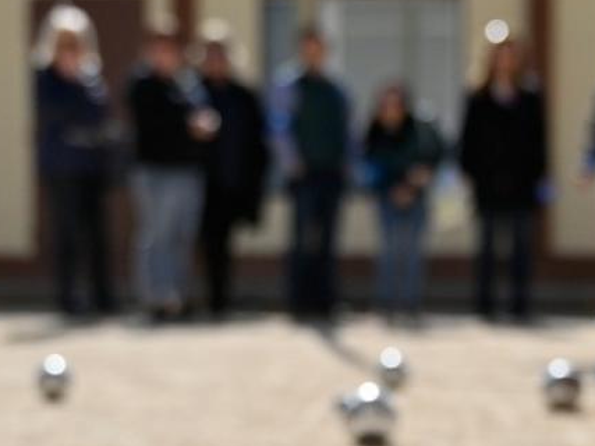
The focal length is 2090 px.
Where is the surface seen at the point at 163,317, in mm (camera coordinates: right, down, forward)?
(-851, 598, 13327)

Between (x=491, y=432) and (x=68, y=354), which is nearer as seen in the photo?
(x=491, y=432)

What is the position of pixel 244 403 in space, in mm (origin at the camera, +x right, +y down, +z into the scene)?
(-214, 730, 8466)

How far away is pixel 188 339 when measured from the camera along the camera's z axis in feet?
39.0

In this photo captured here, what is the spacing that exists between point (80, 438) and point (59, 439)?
0.26ft

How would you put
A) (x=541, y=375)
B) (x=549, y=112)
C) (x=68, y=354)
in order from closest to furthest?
(x=541, y=375) → (x=68, y=354) → (x=549, y=112)

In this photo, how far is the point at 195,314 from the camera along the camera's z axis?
1420cm

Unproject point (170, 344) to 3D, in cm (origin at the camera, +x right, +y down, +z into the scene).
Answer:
(-69, 67, 1148)

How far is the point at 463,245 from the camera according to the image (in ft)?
54.9

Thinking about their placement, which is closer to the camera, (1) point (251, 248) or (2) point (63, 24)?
(2) point (63, 24)

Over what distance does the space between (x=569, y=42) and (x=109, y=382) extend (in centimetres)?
799

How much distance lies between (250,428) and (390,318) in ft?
19.5

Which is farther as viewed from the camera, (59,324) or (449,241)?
(449,241)

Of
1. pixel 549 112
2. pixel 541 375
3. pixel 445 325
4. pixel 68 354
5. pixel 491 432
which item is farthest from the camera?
pixel 549 112

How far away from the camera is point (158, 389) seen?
9045 millimetres

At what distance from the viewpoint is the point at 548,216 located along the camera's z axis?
16573 millimetres

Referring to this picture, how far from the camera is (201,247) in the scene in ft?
46.0

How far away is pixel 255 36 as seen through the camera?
16.8 m

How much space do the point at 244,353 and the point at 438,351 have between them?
3.33 feet

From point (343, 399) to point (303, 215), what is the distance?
20.2 feet

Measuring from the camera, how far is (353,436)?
7101mm

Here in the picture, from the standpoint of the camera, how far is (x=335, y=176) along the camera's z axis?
13488 mm

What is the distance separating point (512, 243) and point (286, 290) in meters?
2.50
